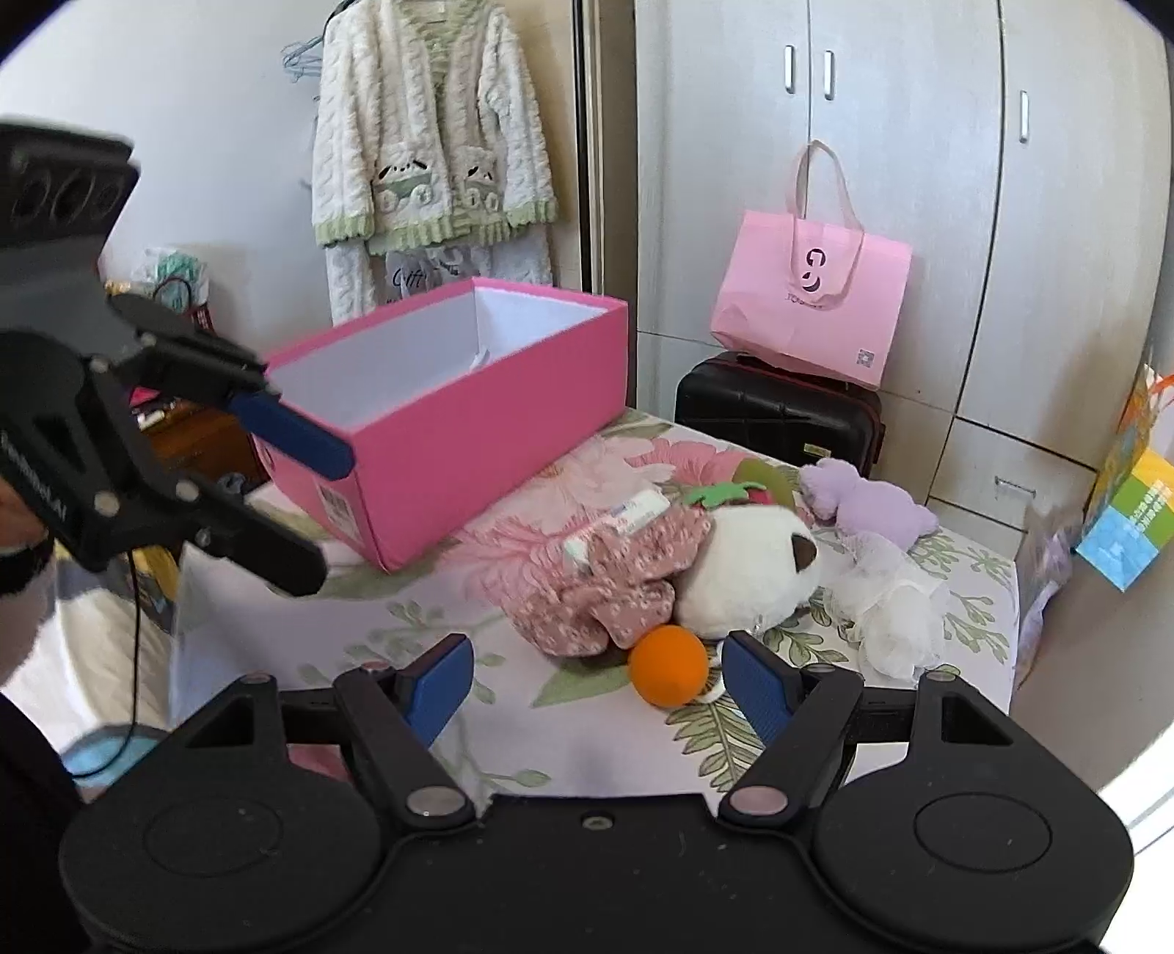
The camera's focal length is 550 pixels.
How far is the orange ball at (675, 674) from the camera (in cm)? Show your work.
True size ≈ 4.1 cm
Edge pixels: (644, 635), (696, 700)
Size in pixels = sqrt((696 - 644)^2 + (700 - 635)^2) = 83 px
Distance = focal length * true size / size in pixels = 550 * 4.1 / 83 = 27.2 cm
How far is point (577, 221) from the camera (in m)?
1.204
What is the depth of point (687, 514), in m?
0.282
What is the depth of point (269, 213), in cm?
119.6
